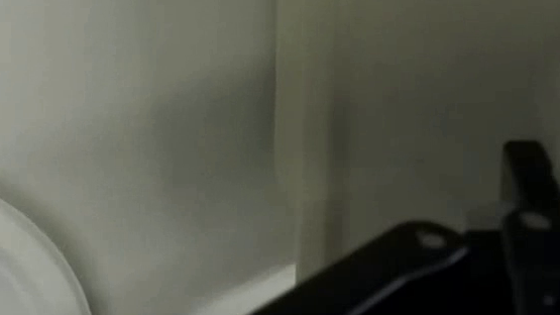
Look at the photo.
Query: Work out how far the point at <497, 169> is from the point at <414, 138>. (Unit: centimetres) Tell me briefly.
Result: roughly 2.2 centimetres
Query: Where along the depth axis is the point at <414, 138>, counting from the camera? (Unit: centimetres) Tell me briefly.
Result: 17.5 centimetres from the camera.
Query: Order the point at <404, 3> and the point at <51, 274> by distance to the camera: which is closest? Answer in a sentence.
Result: It's the point at <404, 3>.
Query: 40 centimetres — is the point at <378, 199> closer than that to the camera? (yes/no)
Result: yes
Query: In terms of depth, which comes first from the camera: the point at <137, 13> or the point at <497, 169>? Tell me briefly.
Result: The point at <497, 169>, it seems.
Query: distance the point at <137, 13> and the point at <404, 3>
(Unit: centimetres) Tell me briefly.
Result: Somewhere around 15.5 centimetres.
Query: depth from camera for the point at <505, 100>
(Unit: centimetres) Tell me briefly.
Result: Roughly 15.5 centimetres.
